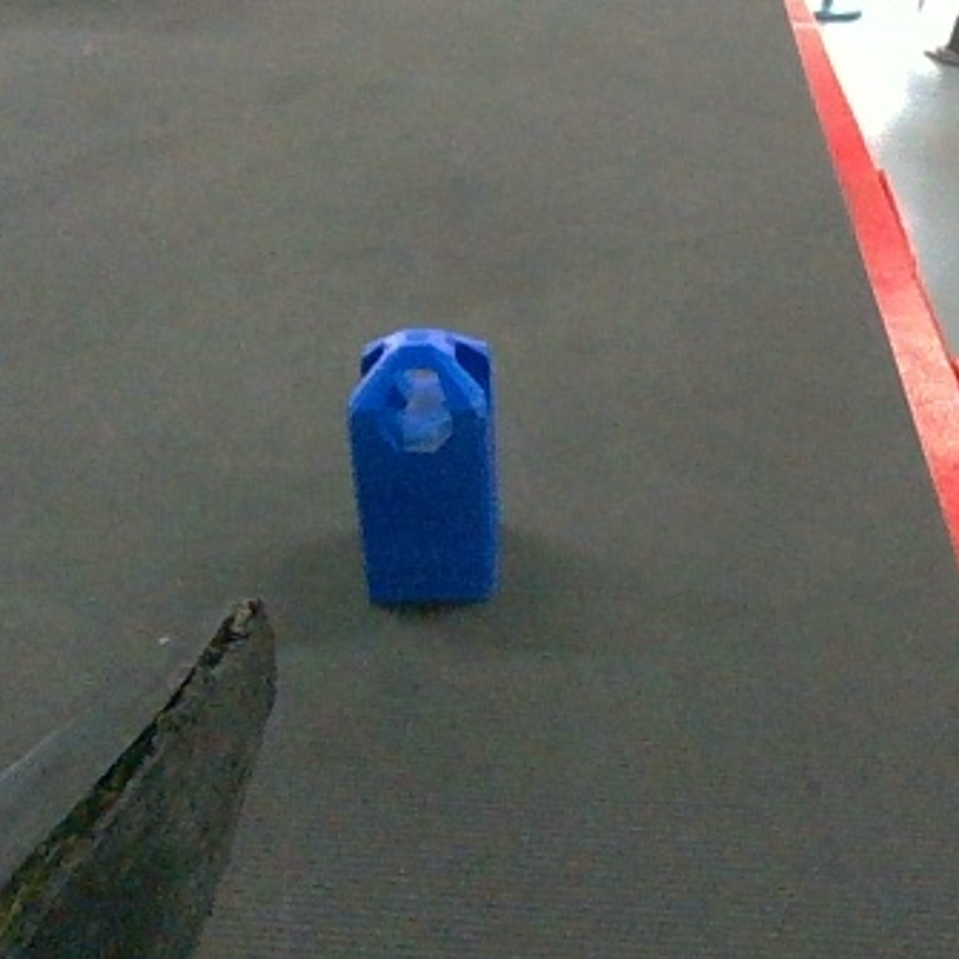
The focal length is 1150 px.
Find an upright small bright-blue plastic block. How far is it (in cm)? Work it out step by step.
Pixel: (427, 468)
Endpoints: (353, 471), (496, 465)
Span in pixels = sqrt((496 - 353)^2 + (471 - 465)^2) = 143 px
True span: about 4.6 cm
Distance from the camera = focal length * true span / span in pixels = 1150 * 4.6 / 143 = 37.0 cm
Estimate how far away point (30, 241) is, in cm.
67.4
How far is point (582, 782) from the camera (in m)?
0.338
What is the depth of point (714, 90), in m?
0.980
